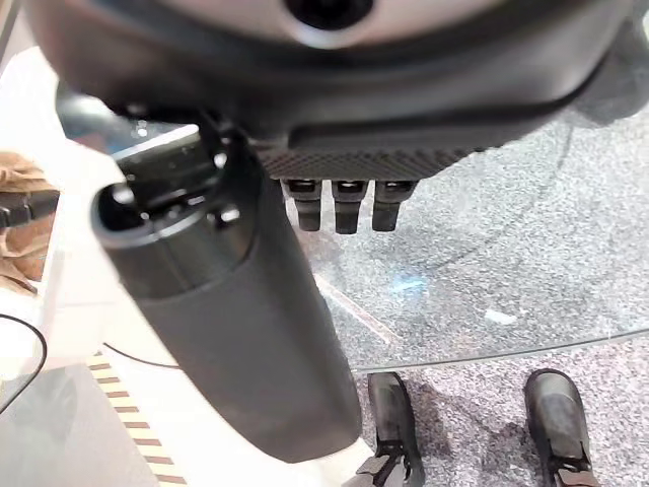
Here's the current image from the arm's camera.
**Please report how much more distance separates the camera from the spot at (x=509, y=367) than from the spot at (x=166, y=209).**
About 46.7 cm.

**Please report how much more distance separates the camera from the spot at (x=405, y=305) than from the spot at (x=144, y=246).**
About 54.0 cm.

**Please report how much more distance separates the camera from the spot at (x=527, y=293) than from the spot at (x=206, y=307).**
About 46.5 cm.

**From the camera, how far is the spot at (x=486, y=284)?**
About 55.8 cm.

